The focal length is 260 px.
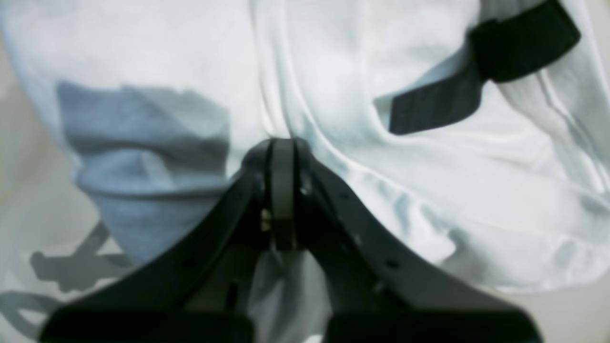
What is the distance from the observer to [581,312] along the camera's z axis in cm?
19.2

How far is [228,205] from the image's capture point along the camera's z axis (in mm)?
80

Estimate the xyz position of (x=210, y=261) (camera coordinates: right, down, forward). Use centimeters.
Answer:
(-2.1, 2.0, 5.9)

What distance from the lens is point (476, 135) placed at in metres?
0.139

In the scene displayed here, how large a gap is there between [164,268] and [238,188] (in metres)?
0.036

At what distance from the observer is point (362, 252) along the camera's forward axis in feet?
0.201

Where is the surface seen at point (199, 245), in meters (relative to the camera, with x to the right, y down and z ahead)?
(-0.025, 0.018, 0.063)

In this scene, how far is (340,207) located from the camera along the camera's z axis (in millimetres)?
78

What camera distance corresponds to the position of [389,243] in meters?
0.065

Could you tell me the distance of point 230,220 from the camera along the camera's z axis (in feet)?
0.238

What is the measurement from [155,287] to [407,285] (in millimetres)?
50

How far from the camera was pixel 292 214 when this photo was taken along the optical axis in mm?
95

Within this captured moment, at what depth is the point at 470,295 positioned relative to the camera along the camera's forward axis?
0.167 feet

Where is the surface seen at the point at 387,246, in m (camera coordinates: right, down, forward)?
(0.021, 0.018, 0.064)

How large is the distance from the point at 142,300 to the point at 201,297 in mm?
10
